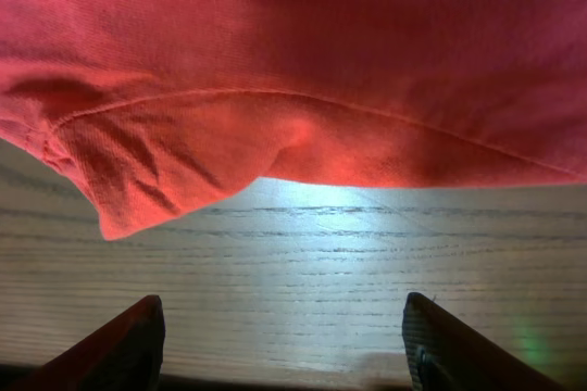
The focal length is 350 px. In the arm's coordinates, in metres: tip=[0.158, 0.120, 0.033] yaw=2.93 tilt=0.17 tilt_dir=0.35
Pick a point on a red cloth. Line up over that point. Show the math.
Red cloth: pixel (172, 98)
Going straight down, the gripper lands at: (300, 220)
Offset right in the picture ≈ -0.039 m
Offset up in the picture ≈ 0.050 m
Picture right, in the arm's axes = (cos(yaw), sin(yaw)) = (cos(2.93), sin(2.93)) = (-0.978, 0.210)
Picture up, in the arm's axes = (-sin(yaw), cos(yaw)) = (-0.210, -0.978)
Move = offset right × picture right + offset up × picture up = -0.039 × (-0.978, 0.210) + 0.050 × (-0.210, -0.978) = (0.028, -0.057) m
Goal = tip + move = (0.158, 0.120) + (0.028, -0.057) = (0.186, 0.063) m
Length of the move = √(0.028² + (-0.057)²) = 0.064 m
Already lined up (within 0.02 m)? 0.064 ≥ 0.02, so no
